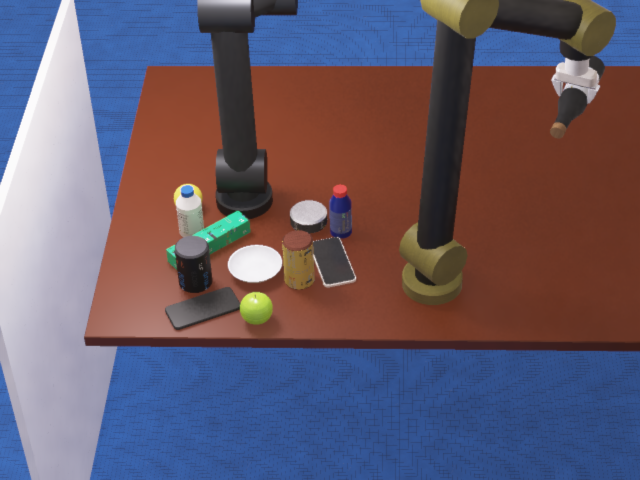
The camera is separated from pixel 122,378 by 411 cm.
The range from the camera to pixel 223,144 is 314 cm.
Pixel 428,144 and the bottle @ 574,101 sit about 39 cm from each other.
The camera's distance to the can @ 193,264 comes out to 300 cm.
